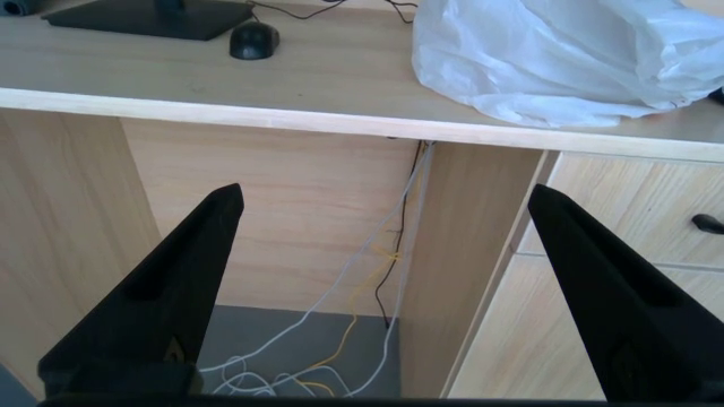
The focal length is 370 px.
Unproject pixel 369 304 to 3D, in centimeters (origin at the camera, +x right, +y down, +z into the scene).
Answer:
(3.1, 29.5, 115.5)

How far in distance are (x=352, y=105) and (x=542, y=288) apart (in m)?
0.320

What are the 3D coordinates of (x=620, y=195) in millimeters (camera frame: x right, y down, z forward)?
(261, -16, 361)

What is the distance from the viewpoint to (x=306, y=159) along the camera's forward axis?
2.849 ft

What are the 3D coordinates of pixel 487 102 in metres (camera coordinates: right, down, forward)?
(0.114, -0.097, 0.325)

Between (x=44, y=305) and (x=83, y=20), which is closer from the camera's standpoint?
(x=83, y=20)

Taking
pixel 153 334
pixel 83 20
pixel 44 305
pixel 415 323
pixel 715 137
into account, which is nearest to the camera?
pixel 153 334

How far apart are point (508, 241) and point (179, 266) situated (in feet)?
1.304

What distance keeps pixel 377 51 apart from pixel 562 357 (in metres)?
0.505

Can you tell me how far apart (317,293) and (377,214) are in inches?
14.55

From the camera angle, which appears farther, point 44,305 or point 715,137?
point 44,305

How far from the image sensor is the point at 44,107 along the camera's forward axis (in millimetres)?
328

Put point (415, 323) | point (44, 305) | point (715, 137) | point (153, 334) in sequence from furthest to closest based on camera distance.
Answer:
1. point (415, 323)
2. point (44, 305)
3. point (715, 137)
4. point (153, 334)

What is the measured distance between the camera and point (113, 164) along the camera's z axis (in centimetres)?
81.3

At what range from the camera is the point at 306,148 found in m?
0.849

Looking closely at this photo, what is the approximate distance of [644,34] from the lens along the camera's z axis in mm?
233

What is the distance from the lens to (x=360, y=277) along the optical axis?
1087 millimetres

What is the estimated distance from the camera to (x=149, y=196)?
0.953 meters

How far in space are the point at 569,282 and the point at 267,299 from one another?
3.858ft

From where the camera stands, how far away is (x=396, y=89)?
0.371 metres

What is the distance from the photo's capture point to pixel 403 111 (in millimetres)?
331

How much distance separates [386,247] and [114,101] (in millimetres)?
765

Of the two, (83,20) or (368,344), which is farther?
(368,344)
